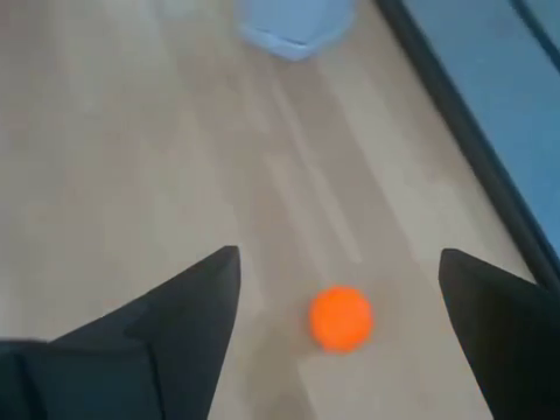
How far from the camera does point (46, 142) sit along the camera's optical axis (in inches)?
14.35

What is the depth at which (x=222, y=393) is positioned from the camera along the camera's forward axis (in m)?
0.306

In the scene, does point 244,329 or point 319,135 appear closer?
point 244,329

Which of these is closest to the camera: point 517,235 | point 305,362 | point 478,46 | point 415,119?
point 305,362

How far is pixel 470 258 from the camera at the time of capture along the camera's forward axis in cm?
9.2

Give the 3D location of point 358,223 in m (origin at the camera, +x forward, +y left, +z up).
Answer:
(0.357, -0.076, -0.013)

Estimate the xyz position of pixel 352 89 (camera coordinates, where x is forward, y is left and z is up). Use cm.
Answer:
(40.5, -8.0, 13.1)

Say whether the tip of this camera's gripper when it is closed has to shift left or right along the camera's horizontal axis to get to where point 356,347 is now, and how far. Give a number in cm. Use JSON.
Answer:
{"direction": "right", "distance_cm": 4.3}

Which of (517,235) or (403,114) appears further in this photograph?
(403,114)

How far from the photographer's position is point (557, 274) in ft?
1.107

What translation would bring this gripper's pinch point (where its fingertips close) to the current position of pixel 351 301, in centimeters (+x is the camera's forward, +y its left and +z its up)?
(19.7, -4.1, -5.7)

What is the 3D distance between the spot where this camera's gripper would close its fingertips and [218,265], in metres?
0.037

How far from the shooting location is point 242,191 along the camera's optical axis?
361mm

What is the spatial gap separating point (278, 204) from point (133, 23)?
25.4 cm

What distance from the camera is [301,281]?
0.337m

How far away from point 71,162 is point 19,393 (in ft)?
1.205

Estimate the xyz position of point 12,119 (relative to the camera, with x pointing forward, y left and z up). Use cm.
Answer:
(37.0, 25.1, 8.5)

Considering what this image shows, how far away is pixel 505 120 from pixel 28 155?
1505mm

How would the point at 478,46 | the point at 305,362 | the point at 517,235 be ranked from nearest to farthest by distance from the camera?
the point at 305,362 → the point at 517,235 → the point at 478,46

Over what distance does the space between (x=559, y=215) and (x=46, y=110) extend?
148.5 centimetres

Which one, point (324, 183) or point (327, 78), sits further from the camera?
point (327, 78)

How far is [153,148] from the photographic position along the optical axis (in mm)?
370

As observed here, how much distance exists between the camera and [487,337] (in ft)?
0.270

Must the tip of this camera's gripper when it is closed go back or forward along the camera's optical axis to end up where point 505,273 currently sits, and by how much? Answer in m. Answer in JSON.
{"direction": "back", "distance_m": 0.024}

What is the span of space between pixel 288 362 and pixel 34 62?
380 mm

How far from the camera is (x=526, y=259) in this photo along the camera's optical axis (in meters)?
0.353

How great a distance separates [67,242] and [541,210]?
1422 mm
